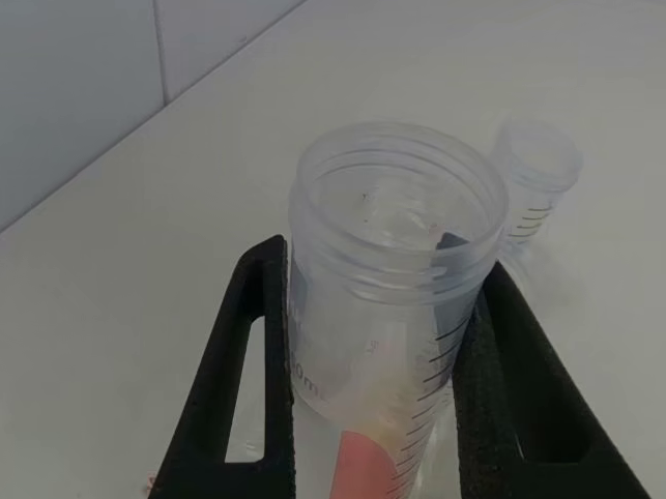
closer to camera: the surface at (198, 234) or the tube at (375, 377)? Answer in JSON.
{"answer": "tube at (375, 377)"}
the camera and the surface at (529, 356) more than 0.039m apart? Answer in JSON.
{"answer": true}
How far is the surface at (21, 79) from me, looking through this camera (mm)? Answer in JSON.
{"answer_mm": 354}
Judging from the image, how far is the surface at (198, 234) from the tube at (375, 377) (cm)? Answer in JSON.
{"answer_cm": 28.4}
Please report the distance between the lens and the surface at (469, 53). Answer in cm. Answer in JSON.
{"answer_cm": 56.8}
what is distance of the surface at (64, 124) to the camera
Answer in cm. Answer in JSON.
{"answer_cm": 39.5}
